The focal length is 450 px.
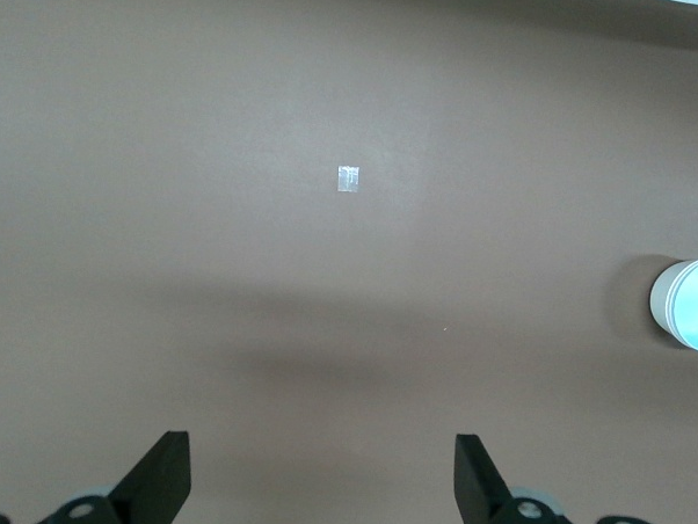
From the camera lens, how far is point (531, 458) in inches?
23.61

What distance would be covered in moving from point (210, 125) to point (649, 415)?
0.691 metres

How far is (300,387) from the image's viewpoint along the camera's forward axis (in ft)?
1.892

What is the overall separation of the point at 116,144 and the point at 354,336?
36.7 centimetres

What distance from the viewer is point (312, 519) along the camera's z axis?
1.960 feet

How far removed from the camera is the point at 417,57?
532 millimetres

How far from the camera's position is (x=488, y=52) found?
534mm

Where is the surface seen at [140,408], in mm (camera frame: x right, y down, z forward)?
(-267, 188, 570)

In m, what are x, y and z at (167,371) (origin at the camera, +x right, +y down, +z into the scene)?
(-0.230, 0.139, 0.567)

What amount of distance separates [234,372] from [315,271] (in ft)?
0.546

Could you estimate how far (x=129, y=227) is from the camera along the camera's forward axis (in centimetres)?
54.3

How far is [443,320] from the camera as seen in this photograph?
1.895ft

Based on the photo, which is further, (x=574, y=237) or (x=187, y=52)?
(x=574, y=237)

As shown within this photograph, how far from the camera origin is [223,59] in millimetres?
523

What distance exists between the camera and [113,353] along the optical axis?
1.841 feet

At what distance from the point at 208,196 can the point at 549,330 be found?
1.535ft

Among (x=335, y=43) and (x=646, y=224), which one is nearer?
(x=335, y=43)

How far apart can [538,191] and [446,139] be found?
0.438ft

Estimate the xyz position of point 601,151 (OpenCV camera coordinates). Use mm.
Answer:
(315, -138, 558)

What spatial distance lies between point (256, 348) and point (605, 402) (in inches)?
18.73
